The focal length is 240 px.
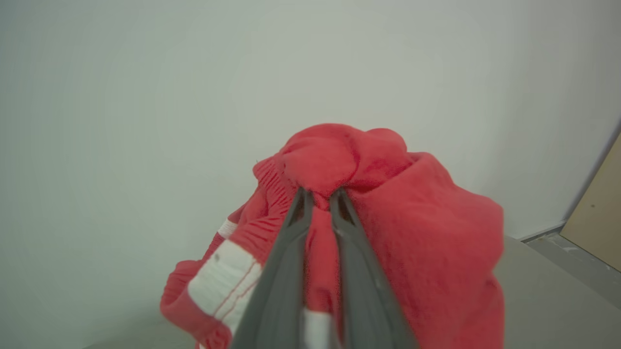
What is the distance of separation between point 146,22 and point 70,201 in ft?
1.15

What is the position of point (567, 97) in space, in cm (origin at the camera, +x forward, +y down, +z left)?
(74.5, -29.3, -86.1)

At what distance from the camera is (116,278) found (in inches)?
20.10

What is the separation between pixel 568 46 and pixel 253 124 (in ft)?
3.12

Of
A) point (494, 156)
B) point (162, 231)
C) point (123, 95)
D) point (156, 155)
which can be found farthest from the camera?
point (494, 156)

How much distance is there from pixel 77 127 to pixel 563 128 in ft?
4.50

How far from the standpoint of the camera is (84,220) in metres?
0.44

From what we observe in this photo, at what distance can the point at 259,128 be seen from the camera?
47.2cm

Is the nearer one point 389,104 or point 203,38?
point 203,38

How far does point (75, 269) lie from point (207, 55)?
0.52 metres

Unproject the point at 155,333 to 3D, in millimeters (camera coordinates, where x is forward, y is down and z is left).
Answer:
(424, 279, 291)

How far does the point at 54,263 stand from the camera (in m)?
0.45

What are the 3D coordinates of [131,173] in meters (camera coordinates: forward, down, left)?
(0.432, -0.021, 0.338)

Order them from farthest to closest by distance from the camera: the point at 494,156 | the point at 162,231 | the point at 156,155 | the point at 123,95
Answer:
1. the point at 494,156
2. the point at 162,231
3. the point at 156,155
4. the point at 123,95

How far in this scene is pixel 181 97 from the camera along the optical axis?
408mm

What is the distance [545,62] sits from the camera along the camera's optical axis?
648mm

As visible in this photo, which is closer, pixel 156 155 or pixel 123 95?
pixel 123 95

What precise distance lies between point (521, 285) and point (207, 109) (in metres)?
0.75

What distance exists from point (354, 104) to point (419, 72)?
0.18m

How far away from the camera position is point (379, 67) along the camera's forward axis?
1.645ft

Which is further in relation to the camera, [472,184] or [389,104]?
[472,184]

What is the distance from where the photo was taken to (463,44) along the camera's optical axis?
541 millimetres

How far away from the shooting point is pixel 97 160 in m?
0.41
